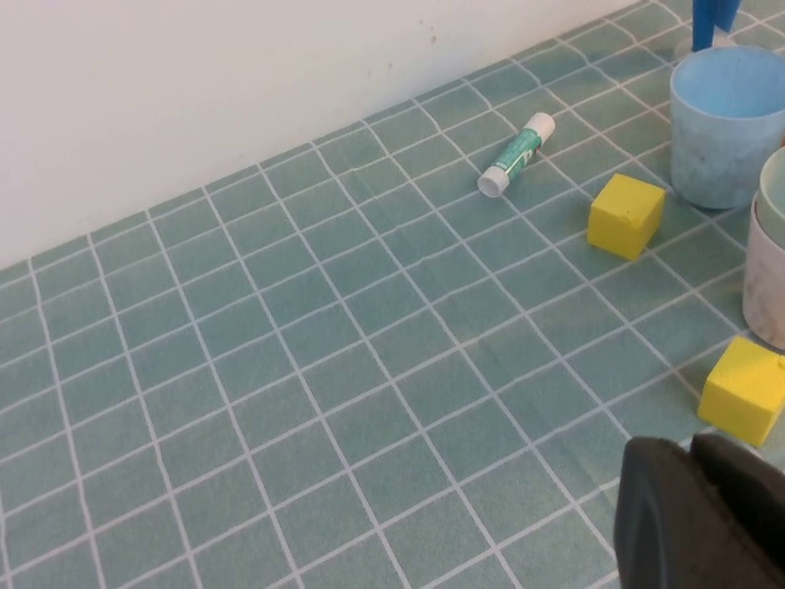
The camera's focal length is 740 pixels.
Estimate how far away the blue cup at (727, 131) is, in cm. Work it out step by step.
Physical span ≈ 10.5 cm
Edge pixels: (727, 47), (727, 207)
Apparent span = 207 - 47 = 160 px
Depth = focal length · physical span / apparent span = 740 · 10.5 / 160 = 48.6 cm
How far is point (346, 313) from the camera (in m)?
0.502
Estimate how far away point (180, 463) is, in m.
0.446
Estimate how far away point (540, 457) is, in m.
0.412
